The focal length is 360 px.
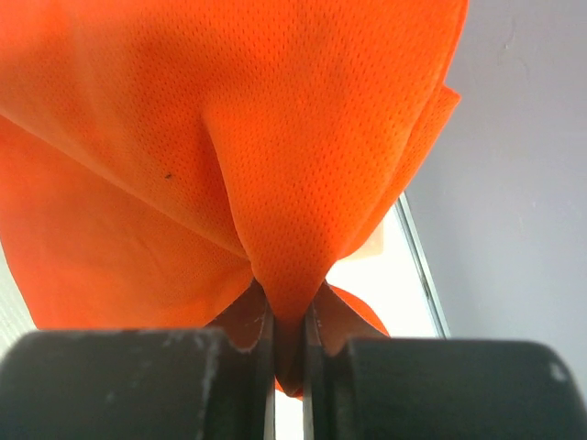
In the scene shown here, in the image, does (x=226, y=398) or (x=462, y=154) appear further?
(x=462, y=154)

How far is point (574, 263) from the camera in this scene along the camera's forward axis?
31.6 cm

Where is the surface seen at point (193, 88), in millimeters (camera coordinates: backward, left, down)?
(-115, 33, -44)

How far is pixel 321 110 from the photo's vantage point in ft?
0.364

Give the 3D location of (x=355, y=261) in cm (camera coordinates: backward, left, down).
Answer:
(-40.0, -6.8, 4.1)

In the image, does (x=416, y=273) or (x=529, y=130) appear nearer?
(x=529, y=130)

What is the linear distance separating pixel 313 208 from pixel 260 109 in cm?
3.6

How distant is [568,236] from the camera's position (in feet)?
1.019

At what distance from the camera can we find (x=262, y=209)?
0.355ft

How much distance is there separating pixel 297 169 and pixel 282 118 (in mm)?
17

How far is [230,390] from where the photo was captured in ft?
0.140

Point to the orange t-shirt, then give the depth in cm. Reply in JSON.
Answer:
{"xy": [303, 183], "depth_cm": 10.7}

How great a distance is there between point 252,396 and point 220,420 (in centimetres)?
1.9

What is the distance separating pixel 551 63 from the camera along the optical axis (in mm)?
267

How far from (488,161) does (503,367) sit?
0.368 metres

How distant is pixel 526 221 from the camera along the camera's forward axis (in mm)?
339

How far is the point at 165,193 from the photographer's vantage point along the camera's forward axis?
0.412 feet

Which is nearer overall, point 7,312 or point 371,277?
point 7,312
